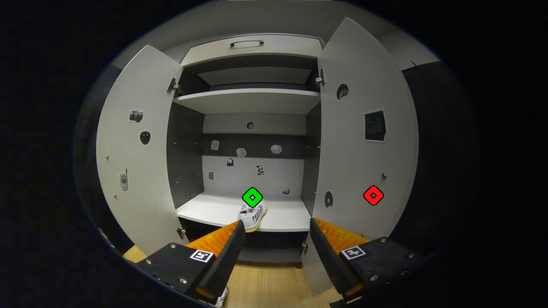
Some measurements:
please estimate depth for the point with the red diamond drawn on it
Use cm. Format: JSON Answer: {"estimate_cm": 12.5}
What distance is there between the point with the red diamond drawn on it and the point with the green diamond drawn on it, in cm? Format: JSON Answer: {"estimate_cm": 46.1}
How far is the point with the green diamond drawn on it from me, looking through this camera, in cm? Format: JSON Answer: {"estimate_cm": 51.4}
